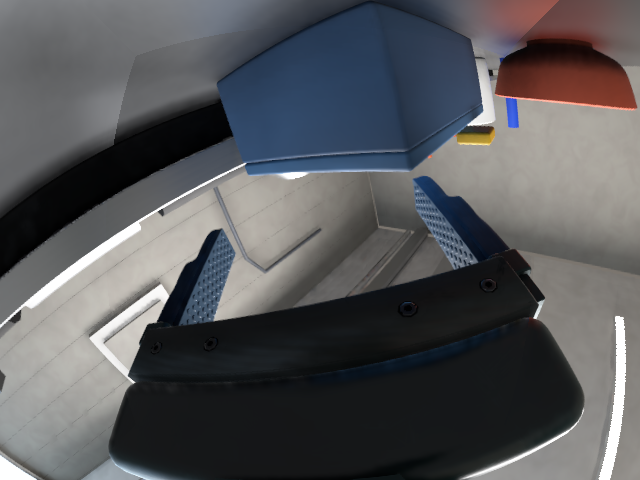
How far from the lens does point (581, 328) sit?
2.408m

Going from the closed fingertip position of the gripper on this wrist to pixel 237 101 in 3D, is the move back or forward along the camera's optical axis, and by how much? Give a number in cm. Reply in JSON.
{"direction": "back", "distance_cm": 3.3}

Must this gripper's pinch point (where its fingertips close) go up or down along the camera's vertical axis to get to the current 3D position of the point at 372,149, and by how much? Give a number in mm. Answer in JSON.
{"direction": "up", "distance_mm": 18}

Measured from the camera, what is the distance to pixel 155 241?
289.1cm

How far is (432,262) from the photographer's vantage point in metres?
4.729

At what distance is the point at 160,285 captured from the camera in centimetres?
291.5

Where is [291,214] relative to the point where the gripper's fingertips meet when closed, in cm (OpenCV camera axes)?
(-46.1, -40.0, 423.6)

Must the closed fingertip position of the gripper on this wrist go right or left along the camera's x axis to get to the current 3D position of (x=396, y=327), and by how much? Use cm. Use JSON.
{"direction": "right", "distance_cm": 1.7}

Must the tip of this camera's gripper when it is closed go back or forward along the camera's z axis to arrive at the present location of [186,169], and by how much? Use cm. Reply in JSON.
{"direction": "forward", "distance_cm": 2.1}

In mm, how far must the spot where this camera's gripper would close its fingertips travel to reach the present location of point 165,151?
133

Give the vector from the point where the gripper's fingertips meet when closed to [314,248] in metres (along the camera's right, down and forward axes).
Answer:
(-0.098, 0.166, 4.751)

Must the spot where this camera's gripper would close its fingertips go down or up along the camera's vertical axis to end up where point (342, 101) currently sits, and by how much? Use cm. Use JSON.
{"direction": "up", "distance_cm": 3.4}

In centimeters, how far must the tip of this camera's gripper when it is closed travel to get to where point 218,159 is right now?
9.7

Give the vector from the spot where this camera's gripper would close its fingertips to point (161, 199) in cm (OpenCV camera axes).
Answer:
(-10.7, -1.5, 1.1)

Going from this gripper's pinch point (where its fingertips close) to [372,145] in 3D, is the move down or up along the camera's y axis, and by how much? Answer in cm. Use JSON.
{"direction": "up", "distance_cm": 1.9}

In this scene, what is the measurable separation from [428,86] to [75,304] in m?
3.648

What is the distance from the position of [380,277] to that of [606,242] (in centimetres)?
423.4

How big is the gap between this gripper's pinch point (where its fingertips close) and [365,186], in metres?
5.760

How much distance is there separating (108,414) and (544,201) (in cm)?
746.6

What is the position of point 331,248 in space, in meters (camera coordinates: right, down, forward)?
(0.221, 0.163, 5.240)
